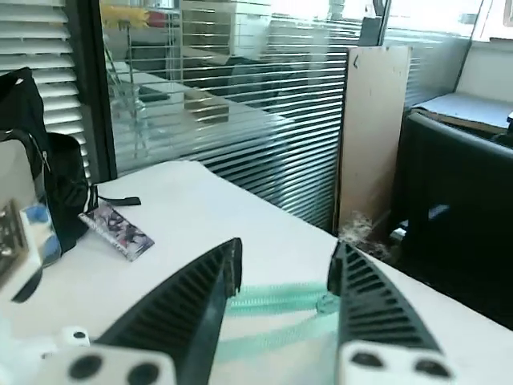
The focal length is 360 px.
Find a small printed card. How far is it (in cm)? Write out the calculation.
Pixel: (115, 228)
Endpoints: (94, 209), (142, 253)
Span in pixels = √((142 - 94)² + (253 - 209)²) = 65 px
Actual span ≈ 9.5 cm
Distance = focal length · actual span / span in pixels = 360 · 9.5 / 65 = 52.6 cm
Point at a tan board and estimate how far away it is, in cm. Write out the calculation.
Pixel: (372, 137)
Endpoints: (364, 216), (380, 46)
Span in pixels = √((380 - 364)² + (216 - 46)²) = 171 px
Actual span ≈ 59.6 cm
Distance = focal length · actual span / span in pixels = 360 · 59.6 / 171 = 125.5 cm
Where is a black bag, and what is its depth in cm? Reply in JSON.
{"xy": [39, 184], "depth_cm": 42.6}
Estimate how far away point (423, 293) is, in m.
0.47
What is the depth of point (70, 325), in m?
0.39
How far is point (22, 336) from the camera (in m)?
0.37
